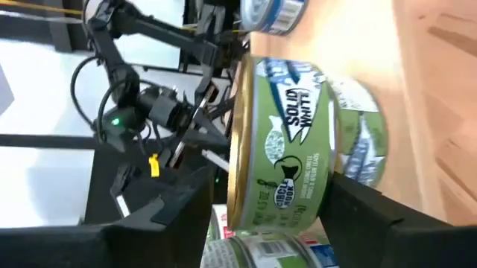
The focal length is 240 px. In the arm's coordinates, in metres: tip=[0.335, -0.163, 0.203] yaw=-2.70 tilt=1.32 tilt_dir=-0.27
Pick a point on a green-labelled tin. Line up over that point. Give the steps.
Green-labelled tin: pixel (363, 137)
Where the gripper would land: (371, 182)
Gap right in the image ≈ 0.013 m, after correcting for the viewing angle (in raw pixels, the point is left of the landing spot)
Gap up in the image ≈ 0.019 m
Image right, in the arm's axes = (cos(yaw), sin(yaw)) = (cos(-2.70), sin(-2.70)) = (-0.904, -0.427)
Image up, in the arm's axes = (-sin(yaw), cos(yaw)) = (0.427, -0.904)
Move = gap right × image right + gap up × image up = 0.013 × (-0.904, -0.427) + 0.019 × (0.427, -0.904) = (-0.004, -0.023) m
Goal = tip + move = (0.335, -0.163) + (-0.004, -0.023) = (0.331, -0.186) m
Length of the move = √((-0.004)² + (-0.023)²) = 0.023 m
Lined up before the move (within 0.02 m)? 0.023 ≥ 0.02, so no
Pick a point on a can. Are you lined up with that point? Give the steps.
Can: pixel (270, 16)
Where the gripper would land: (371, 182)
Gap right in the image ≈ -0.047 m
Gap up in the image ≈ 0.145 m
Image right, in the arm's axes = (cos(yaw), sin(yaw)) = (cos(-2.70), sin(-2.70)) = (-0.904, -0.427)
Image up, in the arm's axes = (-sin(yaw), cos(yaw)) = (0.427, -0.904)
Move = gap right × image right + gap up × image up = -0.047 × (-0.904, -0.427) + 0.145 × (0.427, -0.904) = (0.104, -0.111) m
Goal = tip + move = (0.335, -0.163) + (0.104, -0.111) = (0.439, -0.274) m
Length of the move = √(0.104² + (-0.111)²) = 0.152 m
Lined up (within 0.02 m)? 0.152 ≥ 0.02, so no
